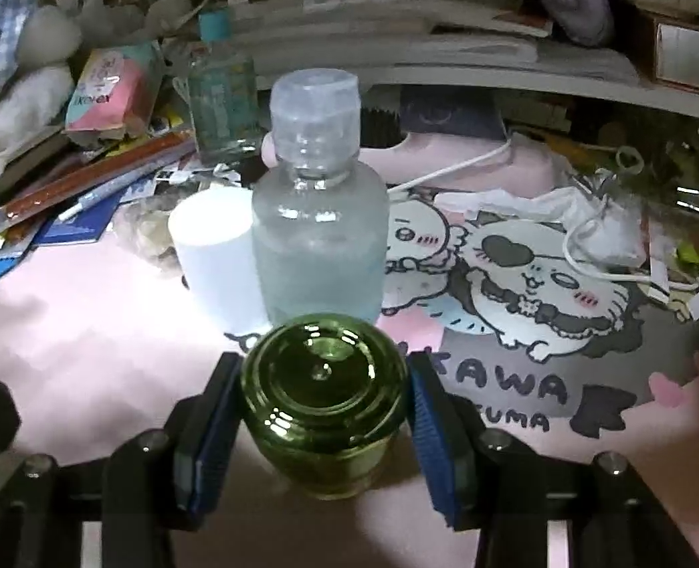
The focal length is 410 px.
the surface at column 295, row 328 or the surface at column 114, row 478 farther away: The surface at column 295, row 328
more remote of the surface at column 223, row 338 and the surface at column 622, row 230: The surface at column 622, row 230
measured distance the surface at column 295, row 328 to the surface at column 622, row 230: 219 mm
